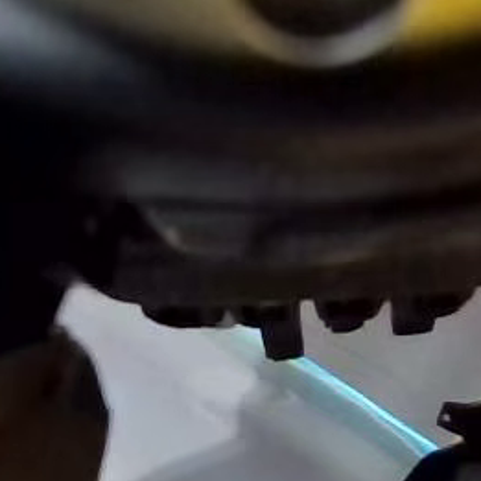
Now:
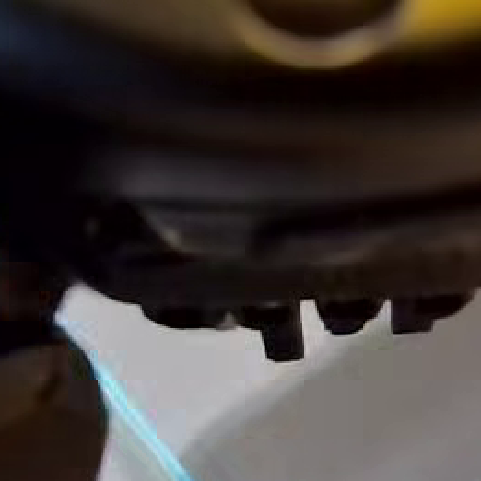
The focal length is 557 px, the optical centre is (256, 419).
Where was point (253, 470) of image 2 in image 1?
hidden
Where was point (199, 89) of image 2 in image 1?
on the gripper
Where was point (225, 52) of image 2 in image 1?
on the gripper
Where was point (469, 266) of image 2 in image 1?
on the gripper
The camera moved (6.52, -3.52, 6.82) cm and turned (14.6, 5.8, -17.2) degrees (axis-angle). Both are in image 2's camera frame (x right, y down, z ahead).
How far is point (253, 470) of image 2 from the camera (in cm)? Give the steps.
Match in image 1: hidden, so can't triangulate
Depth by eye ≈ 83.8 cm
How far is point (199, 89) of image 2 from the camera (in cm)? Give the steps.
Match in image 1: it moves with the camera, so can't triangulate
Depth by eye ≈ 4.4 cm
